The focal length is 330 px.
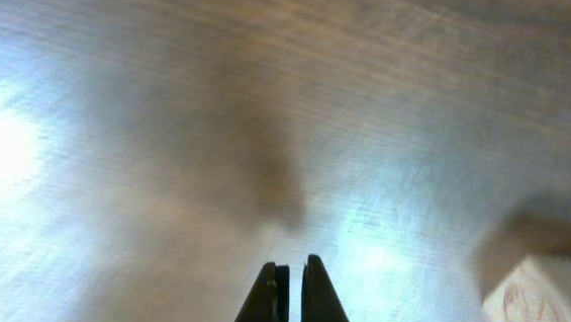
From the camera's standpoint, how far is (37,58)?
68 millimetres

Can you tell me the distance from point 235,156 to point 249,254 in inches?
1.39

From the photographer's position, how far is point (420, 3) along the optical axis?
6.5 centimetres

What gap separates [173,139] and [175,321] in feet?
0.250

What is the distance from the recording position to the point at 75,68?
0.069 m

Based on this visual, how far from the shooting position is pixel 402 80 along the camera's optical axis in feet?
0.239

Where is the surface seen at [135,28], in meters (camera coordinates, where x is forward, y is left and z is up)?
(0.066, 0.030, 0.027)

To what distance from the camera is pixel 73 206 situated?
89 millimetres

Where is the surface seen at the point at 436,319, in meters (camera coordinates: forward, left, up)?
(0.122, -0.056, -0.059)

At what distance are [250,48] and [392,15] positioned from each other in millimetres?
30

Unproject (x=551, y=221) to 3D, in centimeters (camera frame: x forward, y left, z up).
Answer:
(9.7, -7.9, -1.8)

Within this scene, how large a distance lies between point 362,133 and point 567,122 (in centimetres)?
5.0

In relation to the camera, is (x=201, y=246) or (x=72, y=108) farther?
(x=201, y=246)

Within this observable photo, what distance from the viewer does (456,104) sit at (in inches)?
3.00

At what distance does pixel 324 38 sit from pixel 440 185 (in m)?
0.051

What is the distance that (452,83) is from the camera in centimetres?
7.4

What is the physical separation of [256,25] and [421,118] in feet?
0.143

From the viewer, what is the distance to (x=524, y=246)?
102 millimetres

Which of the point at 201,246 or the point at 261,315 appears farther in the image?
the point at 201,246

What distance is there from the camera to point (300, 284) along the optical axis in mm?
109

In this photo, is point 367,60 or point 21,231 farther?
point 21,231
